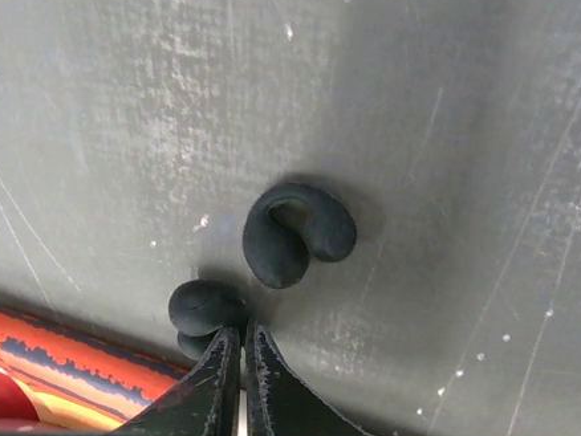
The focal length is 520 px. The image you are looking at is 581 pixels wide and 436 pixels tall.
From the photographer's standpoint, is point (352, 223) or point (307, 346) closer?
point (352, 223)

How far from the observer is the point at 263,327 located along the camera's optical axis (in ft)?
0.446

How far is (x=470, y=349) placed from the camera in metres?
0.130

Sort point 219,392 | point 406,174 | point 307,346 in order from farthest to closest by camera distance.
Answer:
point 307,346 → point 406,174 → point 219,392

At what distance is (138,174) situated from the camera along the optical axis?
13.7 centimetres

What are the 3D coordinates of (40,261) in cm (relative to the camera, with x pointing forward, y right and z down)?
(16.8, -8.4, 1.5)

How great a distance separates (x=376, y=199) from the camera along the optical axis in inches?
4.66

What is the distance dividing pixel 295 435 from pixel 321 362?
7.8 cm

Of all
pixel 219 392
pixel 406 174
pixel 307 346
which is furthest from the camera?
pixel 307 346

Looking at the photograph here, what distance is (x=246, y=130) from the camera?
120 millimetres

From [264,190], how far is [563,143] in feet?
0.206

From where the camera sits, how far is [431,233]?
11.8 cm

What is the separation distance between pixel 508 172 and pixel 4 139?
0.132 m

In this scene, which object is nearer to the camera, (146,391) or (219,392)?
(219,392)

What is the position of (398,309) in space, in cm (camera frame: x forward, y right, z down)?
(13.1, 2.7, 2.3)

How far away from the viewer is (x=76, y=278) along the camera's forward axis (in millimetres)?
166

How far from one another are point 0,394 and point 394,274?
0.194m

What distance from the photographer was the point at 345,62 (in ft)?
0.348

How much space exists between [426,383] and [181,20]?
4.30 inches

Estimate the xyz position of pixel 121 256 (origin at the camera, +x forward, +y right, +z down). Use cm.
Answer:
(15.4, -5.1, 1.2)

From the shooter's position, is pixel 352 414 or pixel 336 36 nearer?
pixel 336 36

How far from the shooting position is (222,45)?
4.42 inches
